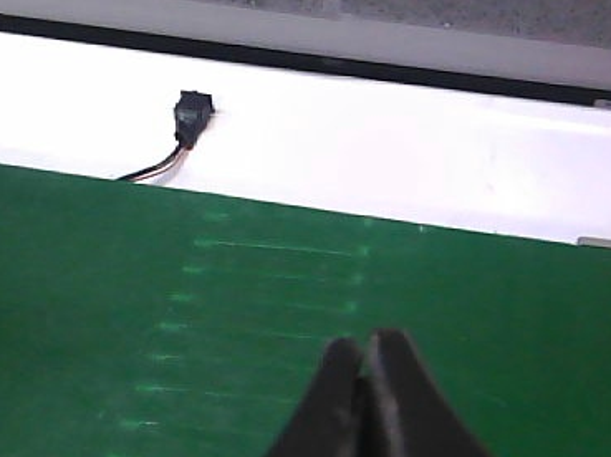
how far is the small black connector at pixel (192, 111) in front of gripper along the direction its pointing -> The small black connector at pixel (192, 111): 402 mm.
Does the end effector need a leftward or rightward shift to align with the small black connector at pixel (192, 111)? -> For the small black connector at pixel (192, 111), it's left.
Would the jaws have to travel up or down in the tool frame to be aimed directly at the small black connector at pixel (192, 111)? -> For pointing at the small black connector at pixel (192, 111), the required vertical shift in the gripper's frame is down.
